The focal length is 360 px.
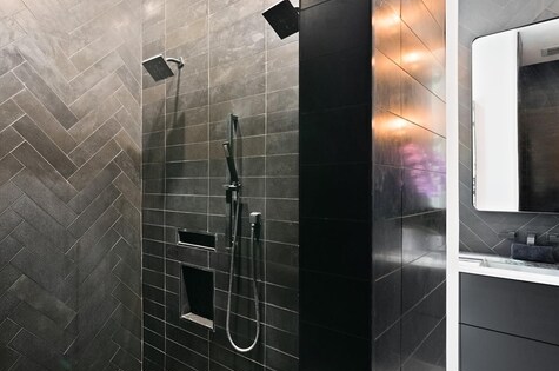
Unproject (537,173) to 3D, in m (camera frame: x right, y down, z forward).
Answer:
(1.66, -0.07, 2.55)

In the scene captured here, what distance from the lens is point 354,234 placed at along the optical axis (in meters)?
0.82

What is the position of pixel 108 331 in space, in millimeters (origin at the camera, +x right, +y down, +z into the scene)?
(-1187, 1014, 2394)

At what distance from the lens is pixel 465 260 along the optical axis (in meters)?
2.62

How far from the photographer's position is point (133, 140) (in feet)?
8.49

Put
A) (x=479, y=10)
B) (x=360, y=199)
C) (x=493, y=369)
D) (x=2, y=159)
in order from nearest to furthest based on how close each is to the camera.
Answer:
(x=360, y=199) → (x=2, y=159) → (x=493, y=369) → (x=479, y=10)

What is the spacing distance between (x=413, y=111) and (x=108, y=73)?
6.86 ft

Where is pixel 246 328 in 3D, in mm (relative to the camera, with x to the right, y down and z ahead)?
(-189, 795, 2001)

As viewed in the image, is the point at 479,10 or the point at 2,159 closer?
the point at 2,159

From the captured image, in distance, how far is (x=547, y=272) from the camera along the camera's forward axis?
224 cm

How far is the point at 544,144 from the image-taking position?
8.29ft

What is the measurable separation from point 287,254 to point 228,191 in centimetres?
52

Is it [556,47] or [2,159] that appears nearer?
[2,159]

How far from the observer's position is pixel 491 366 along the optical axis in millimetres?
2348

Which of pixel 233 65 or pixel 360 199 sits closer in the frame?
pixel 360 199

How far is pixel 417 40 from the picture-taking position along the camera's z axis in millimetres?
1234

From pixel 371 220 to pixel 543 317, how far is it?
200cm

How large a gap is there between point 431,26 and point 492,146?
5.31 feet

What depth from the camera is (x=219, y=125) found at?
2.17 m

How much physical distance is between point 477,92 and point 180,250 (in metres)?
2.38

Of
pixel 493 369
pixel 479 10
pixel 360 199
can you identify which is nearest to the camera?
pixel 360 199

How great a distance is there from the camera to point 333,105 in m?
0.86

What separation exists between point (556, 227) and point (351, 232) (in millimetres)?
2279
